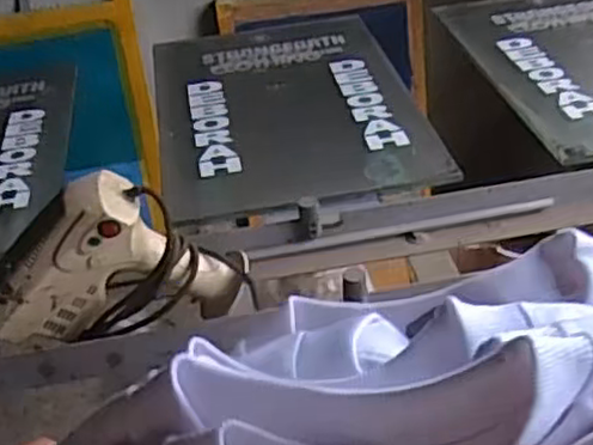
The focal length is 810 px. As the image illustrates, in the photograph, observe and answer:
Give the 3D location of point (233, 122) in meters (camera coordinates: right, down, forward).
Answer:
(-0.104, -0.166, 1.349)

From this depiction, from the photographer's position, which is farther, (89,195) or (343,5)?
(343,5)

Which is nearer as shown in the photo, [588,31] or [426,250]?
[426,250]

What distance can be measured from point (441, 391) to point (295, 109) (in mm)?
1094

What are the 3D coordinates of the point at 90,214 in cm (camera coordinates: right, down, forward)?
(-20.9, -0.8, 82.2)

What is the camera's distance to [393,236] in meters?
1.028

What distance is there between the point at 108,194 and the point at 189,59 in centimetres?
80.0

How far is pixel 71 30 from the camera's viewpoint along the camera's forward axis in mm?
2338

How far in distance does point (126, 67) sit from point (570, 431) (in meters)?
2.197

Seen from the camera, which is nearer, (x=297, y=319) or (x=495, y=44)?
(x=297, y=319)

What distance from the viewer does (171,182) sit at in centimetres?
121.2

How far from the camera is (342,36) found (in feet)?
5.275

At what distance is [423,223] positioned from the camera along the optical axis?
1.036m

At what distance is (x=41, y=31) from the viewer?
233.4 centimetres

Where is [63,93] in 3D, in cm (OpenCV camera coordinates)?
(-44.3, -24.5, 154.0)

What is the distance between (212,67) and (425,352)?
1.298m

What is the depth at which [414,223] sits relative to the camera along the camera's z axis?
40.82 inches

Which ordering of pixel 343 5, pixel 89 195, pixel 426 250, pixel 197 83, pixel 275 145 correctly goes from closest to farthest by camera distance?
pixel 89 195, pixel 426 250, pixel 275 145, pixel 197 83, pixel 343 5

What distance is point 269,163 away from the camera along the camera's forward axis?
48.72 inches

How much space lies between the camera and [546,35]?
1.530 meters

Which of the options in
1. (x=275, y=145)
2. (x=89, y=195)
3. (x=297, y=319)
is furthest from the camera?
(x=275, y=145)

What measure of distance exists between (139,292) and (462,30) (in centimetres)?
97.9

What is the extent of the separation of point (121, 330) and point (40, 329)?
0.090 meters
